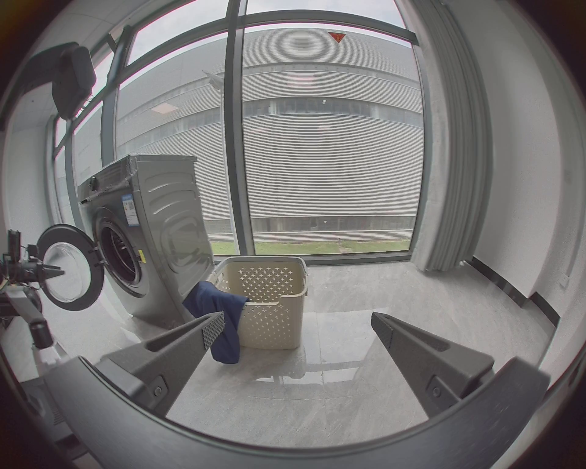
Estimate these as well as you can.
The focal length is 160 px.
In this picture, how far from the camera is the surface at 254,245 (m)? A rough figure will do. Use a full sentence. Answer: The surface at 254,245 lies at roughly 1.28 m from the camera.
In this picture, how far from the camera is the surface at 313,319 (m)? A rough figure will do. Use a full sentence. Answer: The surface at 313,319 lies at roughly 0.77 m from the camera.
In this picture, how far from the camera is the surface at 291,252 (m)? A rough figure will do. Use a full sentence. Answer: The surface at 291,252 lies at roughly 1.31 m from the camera.
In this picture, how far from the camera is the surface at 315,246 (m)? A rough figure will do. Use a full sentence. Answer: The surface at 315,246 lies at roughly 1.29 m from the camera.
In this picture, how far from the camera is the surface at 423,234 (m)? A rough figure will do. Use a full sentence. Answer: The surface at 423,234 lies at roughly 1.00 m from the camera.
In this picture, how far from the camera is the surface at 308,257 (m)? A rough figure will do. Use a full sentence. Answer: The surface at 308,257 lies at roughly 1.28 m from the camera.
